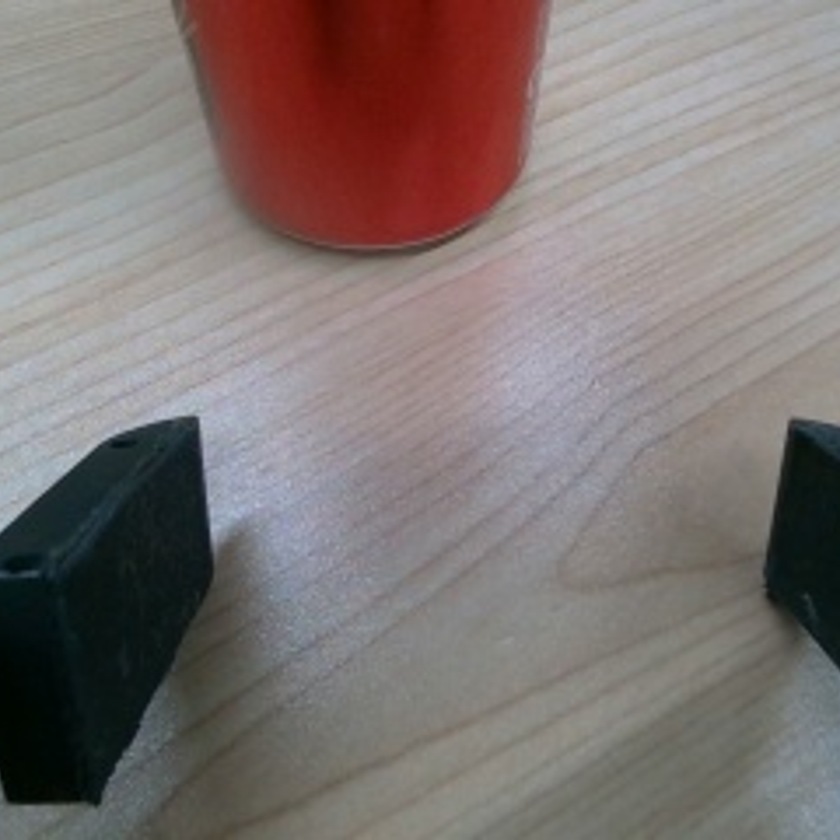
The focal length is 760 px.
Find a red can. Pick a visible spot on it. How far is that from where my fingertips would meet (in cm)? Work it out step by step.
Where the fingertips would meet: pixel (481, 470), depth ≈ 11.4 cm
Red can: pixel (369, 96), depth ≈ 10.5 cm
Forward = object depth − fingertip depth = 10.5 − 11.4 = -0.9 cm
Right of the fingertips ≈ -1.6 cm
Down from the fingertips ≈ -5.2 cm
Distance = √(forward² + right² + down²) = √((-0.9)² + (-1.6)² + (-5.2)²) = 5.5 cm
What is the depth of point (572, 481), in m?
0.11
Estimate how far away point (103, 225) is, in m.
0.13
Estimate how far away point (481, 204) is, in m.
0.13
